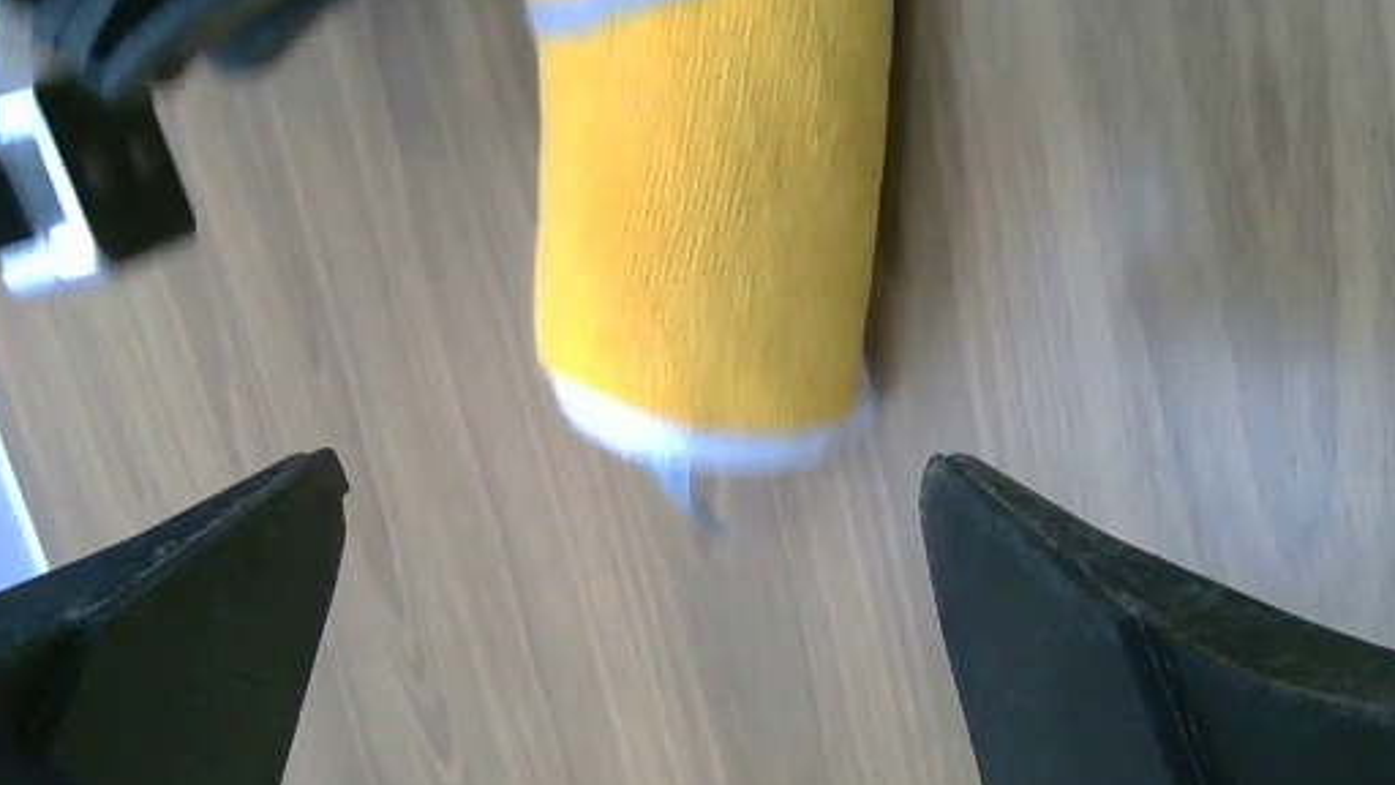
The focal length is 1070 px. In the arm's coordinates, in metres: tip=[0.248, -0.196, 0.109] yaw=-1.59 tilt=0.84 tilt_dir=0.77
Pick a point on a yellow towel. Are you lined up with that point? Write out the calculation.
Yellow towel: at (709, 39)
Where the gripper would land, going straight down: (871, 342)
Error right in the image ≈ -0.021 m
Error up in the image ≈ 0.056 m
Image right, in the arm's axes = (cos(yaw), sin(yaw)) = (cos(-1.59), sin(-1.59)) = (-0.019, -1.000)
Image up, in the arm's axes = (-sin(yaw), cos(yaw)) = (1.000, -0.019)
Move = error right * image right + error up * image up = -0.021 * (-0.019, -1.000) + 0.056 * (1.000, -0.019) = (0.056, 0.020) m
Target = tip + move = (0.248, -0.196) + (0.056, 0.020) = (0.304, -0.176) m
Length of the move = sqrt(0.056^2 + 0.020^2) = 0.059 m
Lined up (within 0.02 m)? 0.059 >= 0.02, so no
